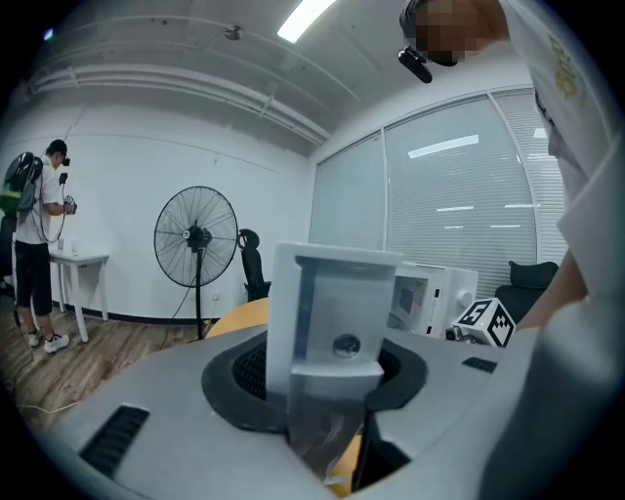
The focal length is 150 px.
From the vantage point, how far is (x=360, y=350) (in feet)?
0.200

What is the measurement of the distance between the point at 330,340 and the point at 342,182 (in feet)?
5.949

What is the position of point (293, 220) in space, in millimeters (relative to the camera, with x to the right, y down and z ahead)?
(-284, -414, 2081)

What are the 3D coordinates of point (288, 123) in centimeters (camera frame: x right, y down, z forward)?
(-33.4, -169.8, 162.7)

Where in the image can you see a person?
(34,254)

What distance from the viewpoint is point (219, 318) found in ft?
5.044

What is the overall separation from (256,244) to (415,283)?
1.055 meters

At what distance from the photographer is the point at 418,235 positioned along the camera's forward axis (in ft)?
3.156

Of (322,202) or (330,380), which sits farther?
(322,202)

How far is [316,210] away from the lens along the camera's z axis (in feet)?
6.418

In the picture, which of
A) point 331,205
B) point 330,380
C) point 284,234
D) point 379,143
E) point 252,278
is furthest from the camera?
point 284,234

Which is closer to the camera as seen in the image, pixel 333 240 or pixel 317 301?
pixel 317 301

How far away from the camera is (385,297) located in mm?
61

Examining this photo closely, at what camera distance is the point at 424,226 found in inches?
36.64

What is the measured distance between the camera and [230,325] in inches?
15.52

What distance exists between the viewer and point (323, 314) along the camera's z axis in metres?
0.061

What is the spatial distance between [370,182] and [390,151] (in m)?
0.356

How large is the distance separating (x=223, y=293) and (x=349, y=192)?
74.07 inches
